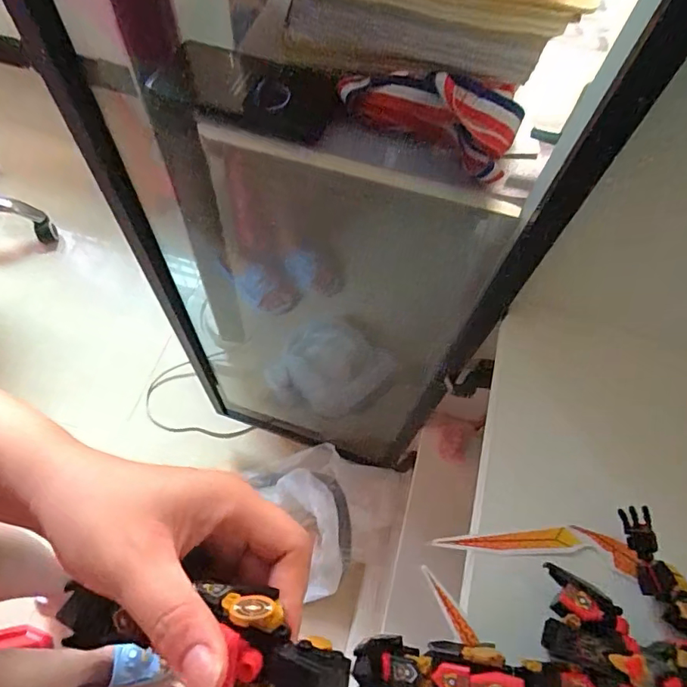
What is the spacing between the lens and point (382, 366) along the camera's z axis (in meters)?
1.104

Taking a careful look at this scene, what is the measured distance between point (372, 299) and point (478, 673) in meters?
0.827

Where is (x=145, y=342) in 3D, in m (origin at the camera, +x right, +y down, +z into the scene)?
(-0.688, -0.004, 1.696)

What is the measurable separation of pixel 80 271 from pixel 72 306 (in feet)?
0.404

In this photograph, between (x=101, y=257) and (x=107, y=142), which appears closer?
(x=107, y=142)

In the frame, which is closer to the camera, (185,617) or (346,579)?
(185,617)

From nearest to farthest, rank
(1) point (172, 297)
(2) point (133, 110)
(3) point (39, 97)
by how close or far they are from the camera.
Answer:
1. (1) point (172, 297)
2. (2) point (133, 110)
3. (3) point (39, 97)

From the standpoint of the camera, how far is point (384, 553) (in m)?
0.861

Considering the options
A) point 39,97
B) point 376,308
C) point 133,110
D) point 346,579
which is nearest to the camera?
point 133,110

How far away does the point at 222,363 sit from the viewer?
3.685 ft

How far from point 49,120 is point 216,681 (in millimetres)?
1545

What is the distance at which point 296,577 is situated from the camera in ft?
0.633

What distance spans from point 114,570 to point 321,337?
3.188 ft

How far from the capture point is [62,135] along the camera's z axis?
1329 millimetres

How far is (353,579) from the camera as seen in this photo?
0.872m

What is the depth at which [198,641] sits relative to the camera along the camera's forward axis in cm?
15.4

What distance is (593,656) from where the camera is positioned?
260 mm

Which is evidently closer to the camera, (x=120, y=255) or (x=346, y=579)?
(x=346, y=579)

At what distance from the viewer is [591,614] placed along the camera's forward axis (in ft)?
0.918

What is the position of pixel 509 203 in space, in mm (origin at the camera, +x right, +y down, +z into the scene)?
(125, -105, 367)

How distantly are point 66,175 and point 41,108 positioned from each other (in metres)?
0.173

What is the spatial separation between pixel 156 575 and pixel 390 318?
913mm

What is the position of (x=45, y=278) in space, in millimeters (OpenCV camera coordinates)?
(-982, -215, 1604)
